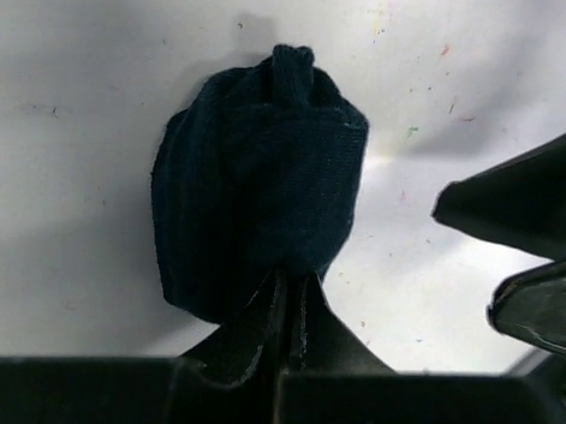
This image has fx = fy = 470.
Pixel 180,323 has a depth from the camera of 16.3 centimeters.
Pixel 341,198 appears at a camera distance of 13.3 centimeters.
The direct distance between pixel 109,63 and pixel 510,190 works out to 13.2 centimeters.
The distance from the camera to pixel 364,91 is 18.5 centimeters.
